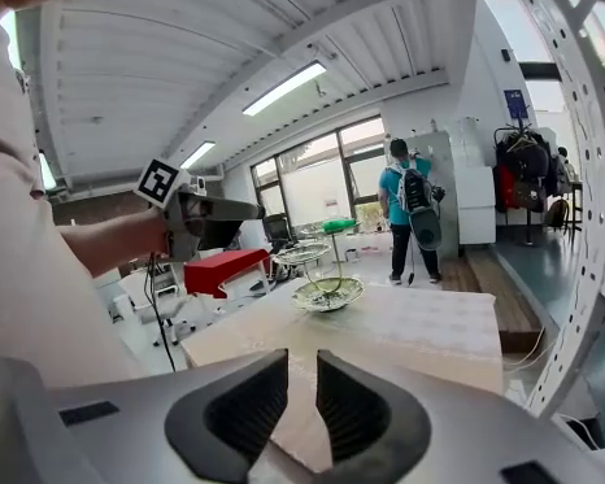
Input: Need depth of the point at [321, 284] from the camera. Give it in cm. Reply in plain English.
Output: The point at [321, 284] sits 71.8 cm from the camera.
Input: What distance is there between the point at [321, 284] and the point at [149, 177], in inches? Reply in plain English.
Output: Between the point at [321, 284] and the point at [149, 177], the distance is 24.2 in.
